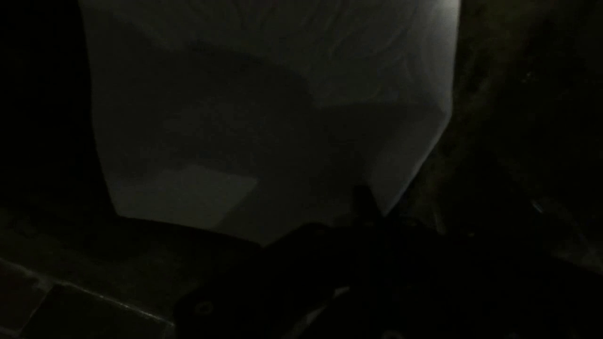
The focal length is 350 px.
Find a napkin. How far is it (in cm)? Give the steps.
Position in the image: (269, 127)
Edge pixels: (92, 121), (448, 121)
Apparent span = 448 - 92 = 356 px
Physical span ≈ 15.9 cm
Depth = focal length · physical span / apparent span = 350 · 15.9 / 356 = 15.6 cm
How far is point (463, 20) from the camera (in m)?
0.117
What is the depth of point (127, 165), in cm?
17.8
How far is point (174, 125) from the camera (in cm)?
15.7
